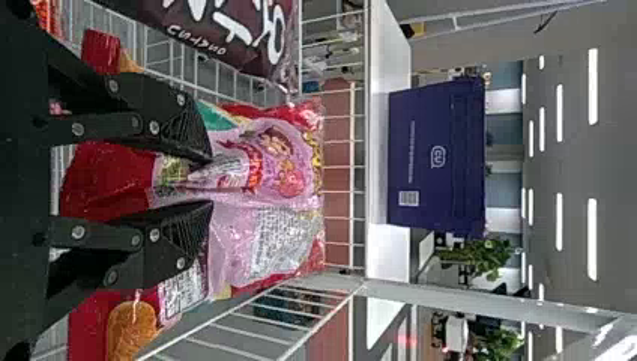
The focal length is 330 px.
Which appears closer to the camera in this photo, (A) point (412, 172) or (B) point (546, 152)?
(A) point (412, 172)

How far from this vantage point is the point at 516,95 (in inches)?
333.79

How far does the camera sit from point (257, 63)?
0.923ft

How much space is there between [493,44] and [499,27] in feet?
0.638

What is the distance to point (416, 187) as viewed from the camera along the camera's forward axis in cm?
114.7

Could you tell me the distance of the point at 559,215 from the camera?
17.579 feet

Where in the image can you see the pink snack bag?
(263, 217)

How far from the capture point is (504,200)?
857.3 cm

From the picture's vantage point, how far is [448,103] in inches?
43.44

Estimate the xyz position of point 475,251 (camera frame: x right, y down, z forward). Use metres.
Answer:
(3.211, 1.538, 6.858)

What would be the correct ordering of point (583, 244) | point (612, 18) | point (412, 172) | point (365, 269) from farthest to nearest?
1. point (583, 244)
2. point (612, 18)
3. point (412, 172)
4. point (365, 269)

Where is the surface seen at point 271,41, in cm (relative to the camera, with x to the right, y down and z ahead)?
(-4.5, -11.8, 27.8)

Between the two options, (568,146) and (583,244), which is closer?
(583,244)

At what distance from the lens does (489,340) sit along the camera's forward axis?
6.634m

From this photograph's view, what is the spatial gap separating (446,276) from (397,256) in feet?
23.733

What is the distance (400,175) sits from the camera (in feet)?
3.875

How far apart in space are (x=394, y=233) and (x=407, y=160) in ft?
1.038

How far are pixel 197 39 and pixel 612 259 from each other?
16.610ft
